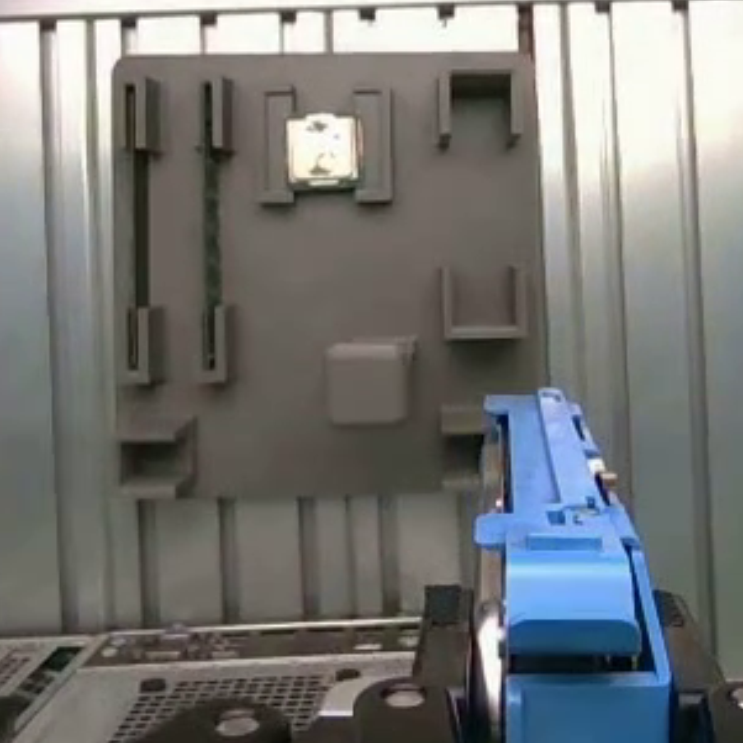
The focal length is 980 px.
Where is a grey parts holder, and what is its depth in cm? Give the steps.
Position in the image: (329, 280)
Edges: (326, 55), (332, 494)
Size in the image = √((332 − 326)² + (494 − 55)²) = 439 px
Actual size ≈ 21.6 cm
Distance = focal length × actual size / size in the image = 980 × 21.6 / 439 = 48.2 cm
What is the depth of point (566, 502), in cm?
15.9
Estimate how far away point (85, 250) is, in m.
0.483
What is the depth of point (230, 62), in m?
0.477
